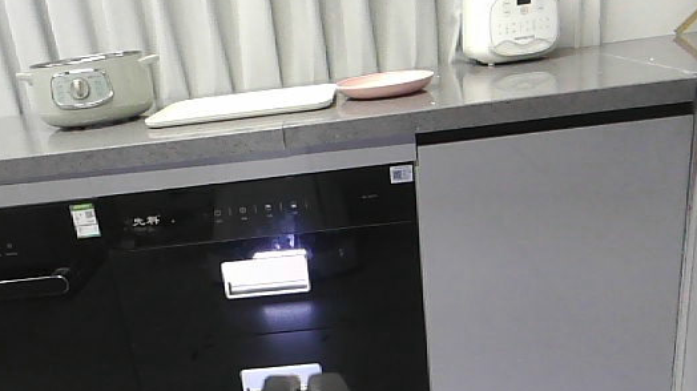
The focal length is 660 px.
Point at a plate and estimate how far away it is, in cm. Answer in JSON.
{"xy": [391, 83], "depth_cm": 138.1}
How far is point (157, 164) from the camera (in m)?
1.174
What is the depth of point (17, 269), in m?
1.273
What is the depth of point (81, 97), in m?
1.345
